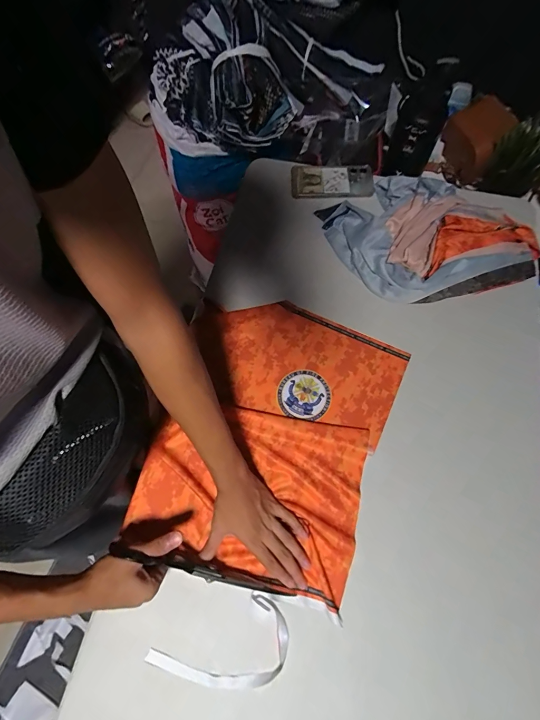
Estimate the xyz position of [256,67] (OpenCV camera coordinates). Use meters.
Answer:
(-0.027, -0.590, 0.700)

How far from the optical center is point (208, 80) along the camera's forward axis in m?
0.73

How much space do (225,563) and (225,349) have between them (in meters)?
0.32

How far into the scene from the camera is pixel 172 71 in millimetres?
826

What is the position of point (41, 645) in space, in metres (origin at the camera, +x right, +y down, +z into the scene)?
(-0.693, 0.865, 1.052)

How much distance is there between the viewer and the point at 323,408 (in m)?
0.57

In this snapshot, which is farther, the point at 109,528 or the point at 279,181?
the point at 279,181

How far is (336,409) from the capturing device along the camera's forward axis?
565 millimetres

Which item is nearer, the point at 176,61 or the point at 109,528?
the point at 109,528

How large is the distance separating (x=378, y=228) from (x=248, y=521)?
53.8cm

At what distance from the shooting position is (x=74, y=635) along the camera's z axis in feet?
3.47

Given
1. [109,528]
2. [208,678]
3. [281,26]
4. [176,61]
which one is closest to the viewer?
[208,678]

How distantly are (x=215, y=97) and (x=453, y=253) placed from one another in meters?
0.57

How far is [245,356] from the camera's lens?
0.60 metres

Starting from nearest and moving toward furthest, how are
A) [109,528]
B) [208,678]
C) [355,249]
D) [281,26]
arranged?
[208,678] < [109,528] < [355,249] < [281,26]

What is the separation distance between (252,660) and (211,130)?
3.171ft

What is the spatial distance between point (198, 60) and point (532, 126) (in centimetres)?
76.2

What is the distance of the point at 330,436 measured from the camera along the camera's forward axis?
53.7cm

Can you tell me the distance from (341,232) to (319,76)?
395 mm

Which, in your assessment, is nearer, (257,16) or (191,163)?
(257,16)

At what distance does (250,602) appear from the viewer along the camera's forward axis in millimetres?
464

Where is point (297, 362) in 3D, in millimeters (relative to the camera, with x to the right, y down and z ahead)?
(47, 5, 588)

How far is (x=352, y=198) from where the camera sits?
0.71 m
